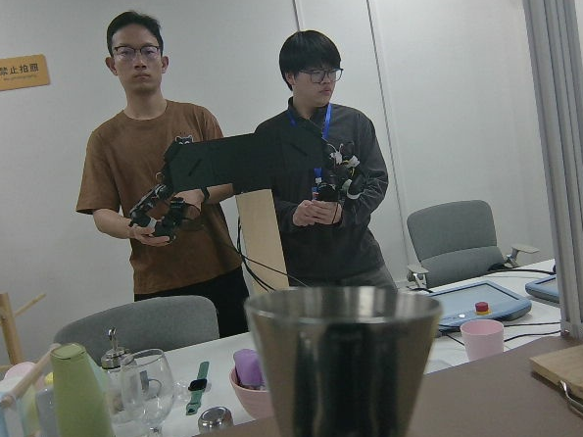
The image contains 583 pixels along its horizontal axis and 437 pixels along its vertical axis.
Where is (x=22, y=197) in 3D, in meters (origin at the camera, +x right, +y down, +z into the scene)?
(-1.334, -0.104, 2.272)

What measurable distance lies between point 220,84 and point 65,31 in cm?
79.4

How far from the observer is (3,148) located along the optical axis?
7.357 feet

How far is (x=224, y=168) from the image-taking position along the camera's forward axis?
1.176m

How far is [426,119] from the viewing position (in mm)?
2667

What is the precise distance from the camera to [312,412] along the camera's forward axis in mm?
205

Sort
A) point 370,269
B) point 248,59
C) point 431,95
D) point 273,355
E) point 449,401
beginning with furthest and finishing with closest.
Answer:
point 431,95 → point 248,59 → point 370,269 → point 449,401 → point 273,355

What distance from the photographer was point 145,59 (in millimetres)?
1482

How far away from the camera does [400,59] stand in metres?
2.610

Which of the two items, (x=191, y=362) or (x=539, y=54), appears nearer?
(x=539, y=54)

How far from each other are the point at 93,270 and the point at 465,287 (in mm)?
1870

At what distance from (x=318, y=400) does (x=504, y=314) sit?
0.951 m

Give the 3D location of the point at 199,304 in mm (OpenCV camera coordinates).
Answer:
(-263, 245, 1308)

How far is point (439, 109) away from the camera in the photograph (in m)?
2.680

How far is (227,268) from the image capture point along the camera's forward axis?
162.7cm

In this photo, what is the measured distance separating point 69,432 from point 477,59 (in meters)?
2.817

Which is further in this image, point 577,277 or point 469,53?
point 469,53

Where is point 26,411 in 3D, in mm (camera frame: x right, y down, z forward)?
(-409, 298, 707)

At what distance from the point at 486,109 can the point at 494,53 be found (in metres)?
0.339

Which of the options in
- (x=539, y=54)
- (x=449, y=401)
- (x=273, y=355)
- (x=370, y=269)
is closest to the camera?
(x=273, y=355)

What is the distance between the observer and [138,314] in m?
1.304

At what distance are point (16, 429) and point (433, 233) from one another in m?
1.983
